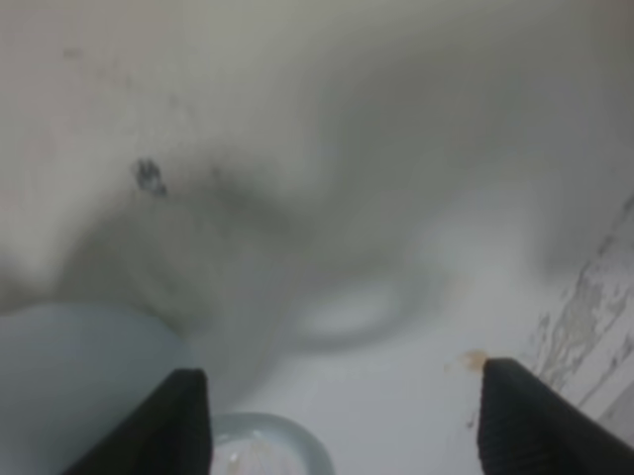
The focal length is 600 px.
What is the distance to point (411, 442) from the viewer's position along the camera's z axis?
176mm

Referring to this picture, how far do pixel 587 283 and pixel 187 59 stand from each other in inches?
4.58

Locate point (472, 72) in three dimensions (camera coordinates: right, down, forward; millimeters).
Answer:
(36, -40, 145)

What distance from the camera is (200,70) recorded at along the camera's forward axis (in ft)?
0.49

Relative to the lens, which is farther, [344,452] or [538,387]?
[344,452]

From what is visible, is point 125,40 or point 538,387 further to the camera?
point 125,40

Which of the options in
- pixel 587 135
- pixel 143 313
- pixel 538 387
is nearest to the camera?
pixel 538 387

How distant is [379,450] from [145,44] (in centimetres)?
12.8

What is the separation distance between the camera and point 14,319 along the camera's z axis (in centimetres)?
17.3

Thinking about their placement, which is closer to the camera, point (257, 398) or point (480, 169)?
point (480, 169)

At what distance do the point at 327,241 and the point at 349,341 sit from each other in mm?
30

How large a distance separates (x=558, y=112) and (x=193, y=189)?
0.305 ft

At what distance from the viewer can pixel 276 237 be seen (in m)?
0.16

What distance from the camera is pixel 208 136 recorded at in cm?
15.5

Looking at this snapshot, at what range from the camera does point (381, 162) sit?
153mm

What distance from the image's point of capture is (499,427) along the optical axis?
4.32 inches

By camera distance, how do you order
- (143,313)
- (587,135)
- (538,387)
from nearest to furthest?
(538,387)
(587,135)
(143,313)

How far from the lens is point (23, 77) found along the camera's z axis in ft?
0.51

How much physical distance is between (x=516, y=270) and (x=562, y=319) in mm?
18

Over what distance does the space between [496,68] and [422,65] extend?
1.7 cm

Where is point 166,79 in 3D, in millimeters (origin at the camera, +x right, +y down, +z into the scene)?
(-38, -40, 151)

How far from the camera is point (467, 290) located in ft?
0.53

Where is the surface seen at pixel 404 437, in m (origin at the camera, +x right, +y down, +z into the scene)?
(0.025, 0.057, 0.175)
